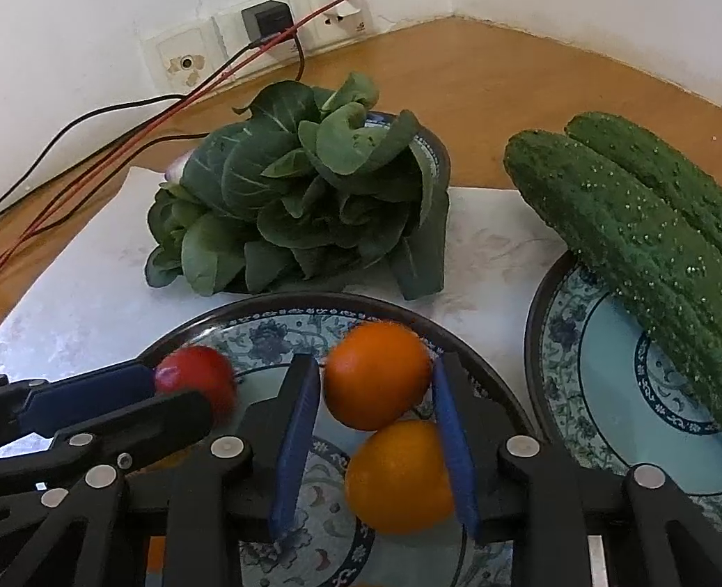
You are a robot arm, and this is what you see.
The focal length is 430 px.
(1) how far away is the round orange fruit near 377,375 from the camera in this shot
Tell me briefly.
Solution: Close to 10.8 cm.
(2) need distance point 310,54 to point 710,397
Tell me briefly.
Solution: roughly 52.7 cm
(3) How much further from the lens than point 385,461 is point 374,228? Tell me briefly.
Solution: Something like 7.1 cm.
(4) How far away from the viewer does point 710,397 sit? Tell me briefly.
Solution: 9.5 cm from the camera.
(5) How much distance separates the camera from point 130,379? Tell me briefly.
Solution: 14.3 cm.
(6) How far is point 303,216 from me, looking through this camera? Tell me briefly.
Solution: It's 17.4 cm away.
